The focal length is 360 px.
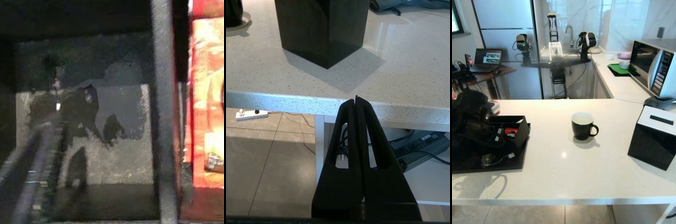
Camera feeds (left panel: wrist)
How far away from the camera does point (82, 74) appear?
7.00 inches

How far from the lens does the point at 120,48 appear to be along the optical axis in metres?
0.175

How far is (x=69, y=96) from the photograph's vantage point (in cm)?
18.0

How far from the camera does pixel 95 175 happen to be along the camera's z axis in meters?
0.178

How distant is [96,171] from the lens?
17.8cm

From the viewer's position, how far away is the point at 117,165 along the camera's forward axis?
17.6 centimetres

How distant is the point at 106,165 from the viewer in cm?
17.7
